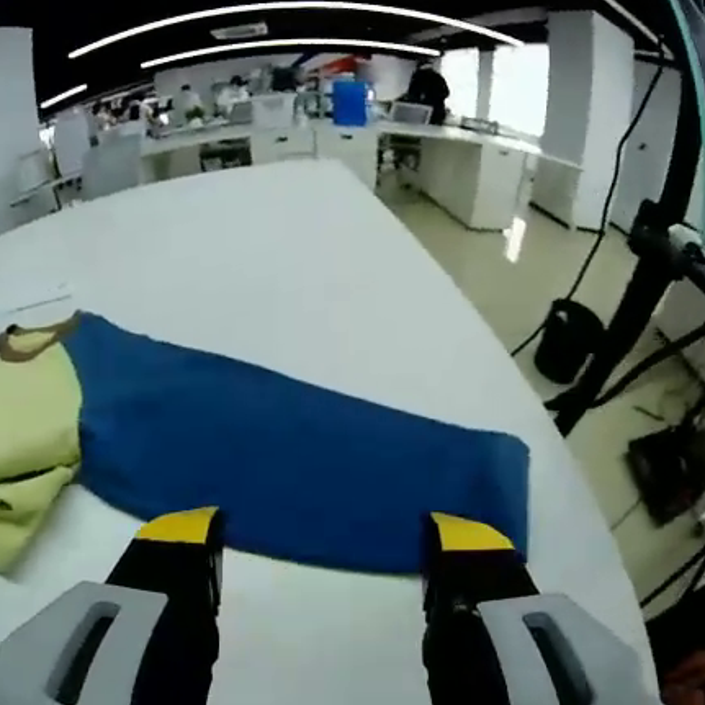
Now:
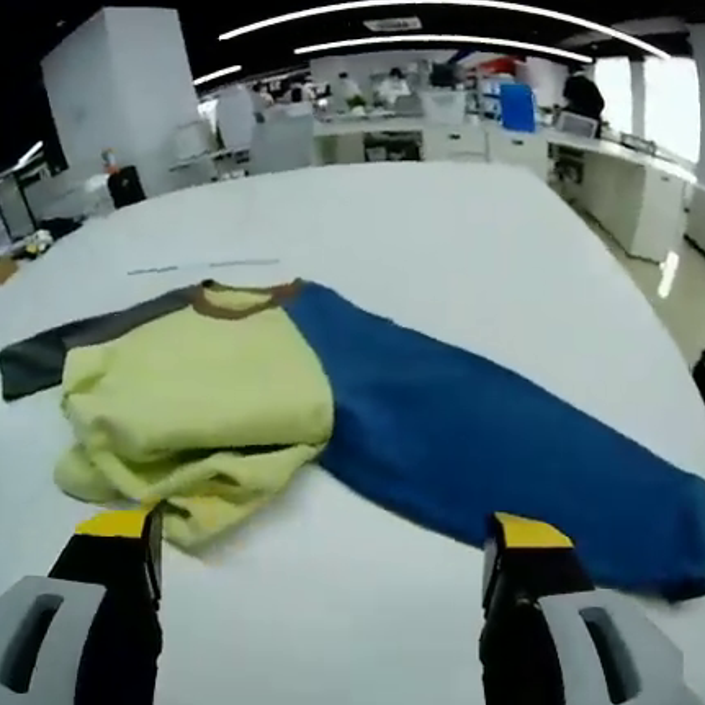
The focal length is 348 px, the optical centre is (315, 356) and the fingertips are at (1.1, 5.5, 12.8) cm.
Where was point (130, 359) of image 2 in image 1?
out of view
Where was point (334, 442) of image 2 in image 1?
[84, 460]
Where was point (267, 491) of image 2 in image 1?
[38, 511]
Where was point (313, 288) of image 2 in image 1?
[88, 319]
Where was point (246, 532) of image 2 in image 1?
[36, 550]
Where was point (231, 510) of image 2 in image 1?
[17, 532]
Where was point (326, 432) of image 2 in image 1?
[74, 453]
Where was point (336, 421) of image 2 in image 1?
[81, 441]
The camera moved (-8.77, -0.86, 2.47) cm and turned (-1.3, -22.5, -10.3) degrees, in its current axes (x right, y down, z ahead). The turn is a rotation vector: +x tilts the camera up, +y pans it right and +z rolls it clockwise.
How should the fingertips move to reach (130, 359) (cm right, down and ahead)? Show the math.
Same point in image 1: out of view, so can't triangulate
Estimated depth ~ 30.5 cm
Right of the camera ~ -18.1 cm
Down from the camera ~ 0.3 cm
Offset = (right, down, depth) - fingertips = (-18.1, 0.3, 30.5) - (1.1, 5.5, 12.8) = (-19.2, -5.2, 17.7) cm
Would the fingertips close on that exact spot? no
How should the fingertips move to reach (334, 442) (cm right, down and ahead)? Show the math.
Same point in image 1: (84, 460)
Lens distortion: too large to triangulate
Estimated depth ~ 20.2 cm
Right of the camera = (x - centre x) * depth / focal length = (334 - 315) * 20.2 / 348 = 1.1 cm
Down from the camera = (y - centre y) * depth / focal length = (442 - 356) * 20.2 / 348 = 5.0 cm
Offset = (right, down, depth) - fingertips = (1.1, 5.0, 20.2) - (1.1, 5.5, 12.8) = (0.0, -0.5, 7.4) cm
Would the fingertips close on that exact spot? no
